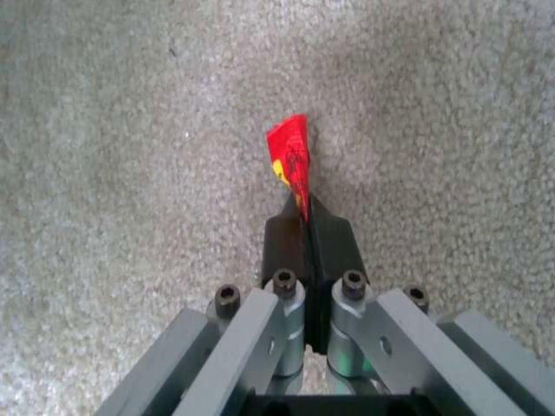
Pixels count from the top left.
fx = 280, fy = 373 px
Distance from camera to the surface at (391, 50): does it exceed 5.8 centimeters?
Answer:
Yes
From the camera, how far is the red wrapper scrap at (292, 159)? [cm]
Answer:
11.9 centimeters
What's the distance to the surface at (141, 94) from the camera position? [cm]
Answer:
13.7 centimeters
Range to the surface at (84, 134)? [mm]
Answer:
140 millimeters
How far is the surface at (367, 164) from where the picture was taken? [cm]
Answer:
12.5 centimeters
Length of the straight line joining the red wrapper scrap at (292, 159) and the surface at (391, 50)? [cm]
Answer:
5.7 centimeters
